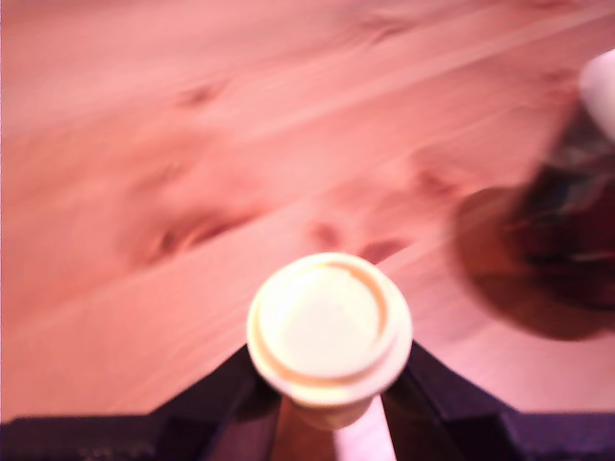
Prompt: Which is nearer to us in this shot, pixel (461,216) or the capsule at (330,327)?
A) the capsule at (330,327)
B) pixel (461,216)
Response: A)

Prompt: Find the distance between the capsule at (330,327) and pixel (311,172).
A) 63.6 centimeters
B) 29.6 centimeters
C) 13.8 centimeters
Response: C)

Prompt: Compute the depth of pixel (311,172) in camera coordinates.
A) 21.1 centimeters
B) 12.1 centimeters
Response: A)

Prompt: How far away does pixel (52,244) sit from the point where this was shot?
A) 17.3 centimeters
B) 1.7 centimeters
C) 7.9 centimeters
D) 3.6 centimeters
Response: A)

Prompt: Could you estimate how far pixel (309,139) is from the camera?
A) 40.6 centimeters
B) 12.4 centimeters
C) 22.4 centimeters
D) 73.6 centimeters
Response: C)

